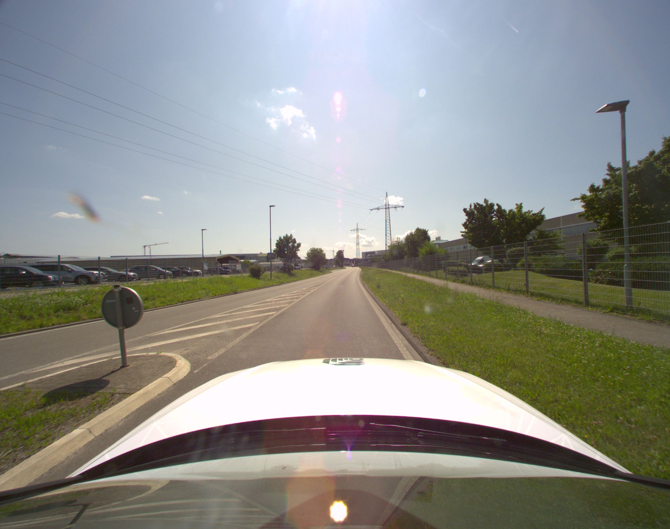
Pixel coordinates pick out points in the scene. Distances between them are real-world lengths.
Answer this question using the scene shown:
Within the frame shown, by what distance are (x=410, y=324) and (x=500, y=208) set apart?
2708 centimetres

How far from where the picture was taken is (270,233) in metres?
27.3

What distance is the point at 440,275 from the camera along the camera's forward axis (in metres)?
20.7

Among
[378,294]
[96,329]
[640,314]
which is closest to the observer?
[640,314]

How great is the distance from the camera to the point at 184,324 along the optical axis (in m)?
6.99

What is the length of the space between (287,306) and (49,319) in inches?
258

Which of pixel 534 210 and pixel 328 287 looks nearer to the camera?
pixel 328 287

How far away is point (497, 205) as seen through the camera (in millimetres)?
26669

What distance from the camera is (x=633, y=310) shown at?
5839 millimetres

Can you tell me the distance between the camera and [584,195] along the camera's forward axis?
18.0 m

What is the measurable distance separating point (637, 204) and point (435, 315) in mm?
19553

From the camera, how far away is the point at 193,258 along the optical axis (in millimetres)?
58368

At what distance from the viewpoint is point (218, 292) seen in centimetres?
1409

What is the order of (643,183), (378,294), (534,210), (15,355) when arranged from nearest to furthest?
(15,355)
(378,294)
(643,183)
(534,210)

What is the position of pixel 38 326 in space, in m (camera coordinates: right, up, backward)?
(-7.86, -1.64, -6.54)

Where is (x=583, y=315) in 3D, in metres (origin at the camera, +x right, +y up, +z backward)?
(6.01, -1.28, -6.18)

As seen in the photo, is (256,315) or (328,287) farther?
(328,287)

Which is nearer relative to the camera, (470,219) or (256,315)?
(256,315)

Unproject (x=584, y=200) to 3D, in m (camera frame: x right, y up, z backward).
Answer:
(16.26, 4.11, -16.67)

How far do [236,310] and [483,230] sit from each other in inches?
1088

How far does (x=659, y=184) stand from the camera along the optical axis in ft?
47.0

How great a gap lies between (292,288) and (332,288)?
11.7 feet

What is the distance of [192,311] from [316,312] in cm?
474
